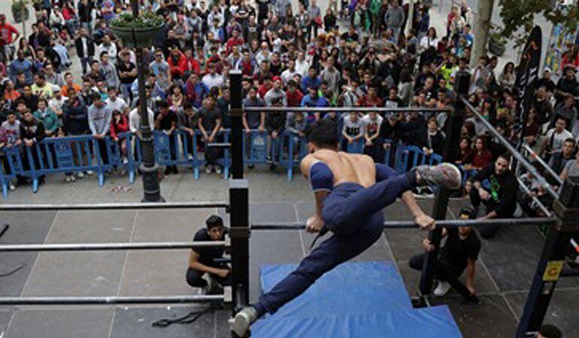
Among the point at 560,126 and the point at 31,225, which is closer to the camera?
the point at 31,225

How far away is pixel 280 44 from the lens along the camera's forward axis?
51.0 ft

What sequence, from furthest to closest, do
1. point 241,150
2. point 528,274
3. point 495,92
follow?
point 495,92, point 528,274, point 241,150

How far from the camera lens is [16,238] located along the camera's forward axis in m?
7.94

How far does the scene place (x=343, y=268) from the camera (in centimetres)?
669

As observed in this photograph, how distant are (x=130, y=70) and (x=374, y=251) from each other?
8084mm

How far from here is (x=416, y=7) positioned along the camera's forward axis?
1977cm

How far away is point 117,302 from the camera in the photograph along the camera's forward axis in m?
3.79

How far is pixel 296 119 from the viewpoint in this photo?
1040cm

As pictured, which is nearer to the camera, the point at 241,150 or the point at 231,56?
the point at 241,150

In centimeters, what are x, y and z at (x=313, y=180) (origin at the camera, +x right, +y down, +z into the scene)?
(16, 7, 371)

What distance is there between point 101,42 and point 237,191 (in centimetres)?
1457

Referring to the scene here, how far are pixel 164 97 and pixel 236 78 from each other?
6.90 m

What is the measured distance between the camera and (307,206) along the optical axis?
29.0ft

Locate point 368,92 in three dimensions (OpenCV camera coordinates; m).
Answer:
(1.52, -1.46, 11.04)

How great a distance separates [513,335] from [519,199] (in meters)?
3.33

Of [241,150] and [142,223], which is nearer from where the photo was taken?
[241,150]

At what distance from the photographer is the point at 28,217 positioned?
8.42 m

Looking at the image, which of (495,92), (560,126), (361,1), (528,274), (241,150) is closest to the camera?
(241,150)

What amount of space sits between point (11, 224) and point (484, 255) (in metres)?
6.55

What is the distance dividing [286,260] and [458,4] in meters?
19.9

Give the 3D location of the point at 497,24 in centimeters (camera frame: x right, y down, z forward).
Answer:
(886, -615, 2464)

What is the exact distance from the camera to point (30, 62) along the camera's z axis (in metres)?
13.2
